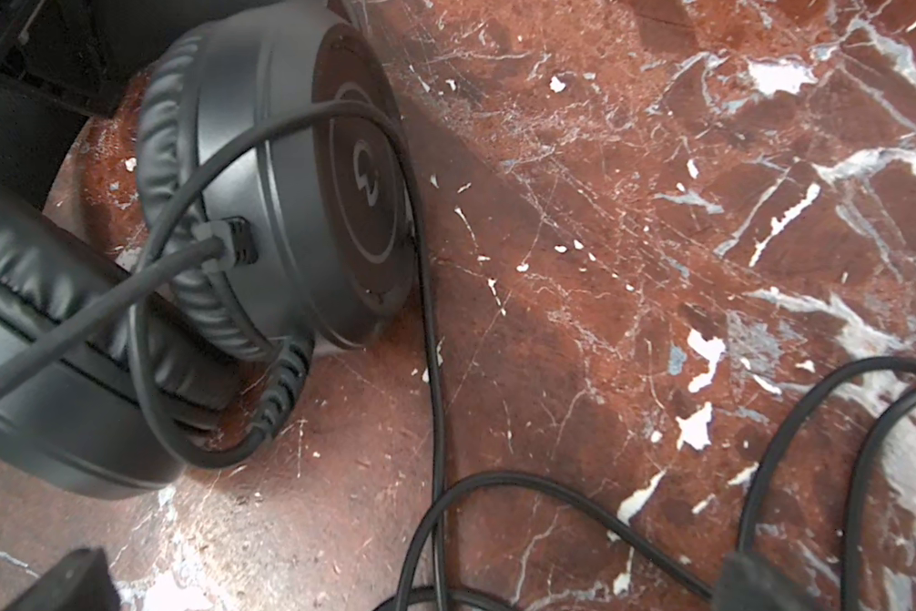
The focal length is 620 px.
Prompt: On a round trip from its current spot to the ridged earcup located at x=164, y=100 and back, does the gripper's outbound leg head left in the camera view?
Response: Yes.

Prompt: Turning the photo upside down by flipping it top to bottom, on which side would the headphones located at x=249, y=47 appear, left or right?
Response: Left.

